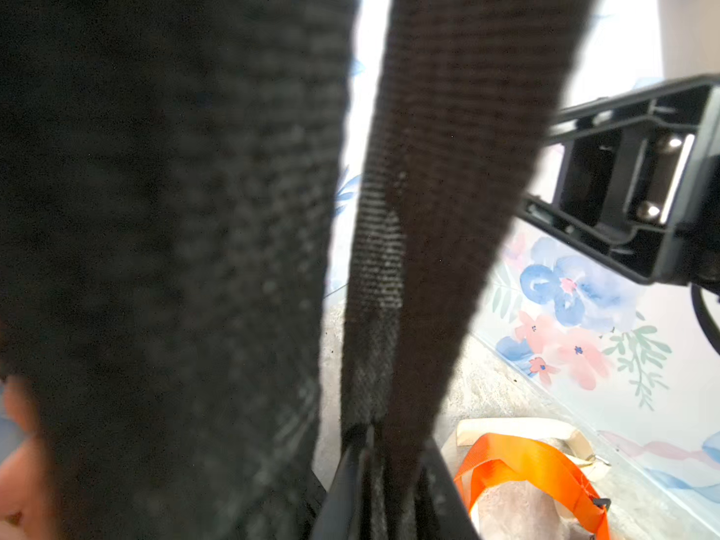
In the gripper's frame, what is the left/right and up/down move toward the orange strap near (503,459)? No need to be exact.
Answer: Getting the TCP in line with the orange strap near (503,459) takes 0.11 m to the right and 0.24 m down.
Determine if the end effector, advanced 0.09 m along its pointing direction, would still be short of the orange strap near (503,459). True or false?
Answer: true
